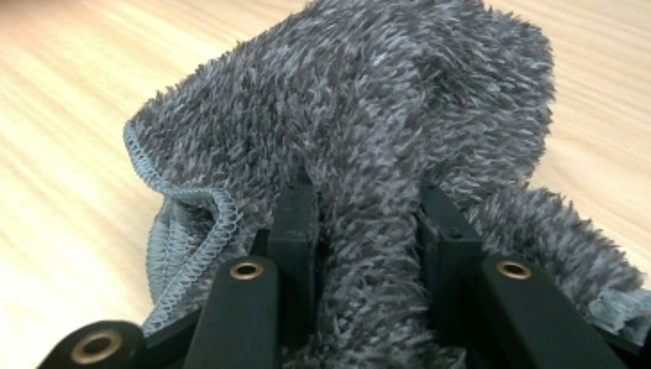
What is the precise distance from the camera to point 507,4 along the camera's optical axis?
0.243m

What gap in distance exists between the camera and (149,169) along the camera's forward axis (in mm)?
128

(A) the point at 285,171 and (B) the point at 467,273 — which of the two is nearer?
(B) the point at 467,273

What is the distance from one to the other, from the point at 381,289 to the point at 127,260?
114mm

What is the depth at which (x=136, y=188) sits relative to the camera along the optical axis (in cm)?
16.7

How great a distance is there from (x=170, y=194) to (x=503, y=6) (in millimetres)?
232

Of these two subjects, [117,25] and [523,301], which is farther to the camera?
[117,25]

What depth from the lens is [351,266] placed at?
0.081m

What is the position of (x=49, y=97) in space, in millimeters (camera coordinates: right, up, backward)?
(-139, 44, -194)

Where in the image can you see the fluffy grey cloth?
(376, 102)

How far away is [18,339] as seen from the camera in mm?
133

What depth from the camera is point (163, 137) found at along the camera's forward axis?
133 mm

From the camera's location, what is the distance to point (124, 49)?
0.701 feet

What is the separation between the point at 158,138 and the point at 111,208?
4.9cm

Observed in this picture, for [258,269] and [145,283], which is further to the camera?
[145,283]

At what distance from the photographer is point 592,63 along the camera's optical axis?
0.710 ft

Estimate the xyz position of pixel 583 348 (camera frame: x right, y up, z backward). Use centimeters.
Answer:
(3.4, -2.2, -5.1)

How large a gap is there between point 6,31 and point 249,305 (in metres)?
0.256
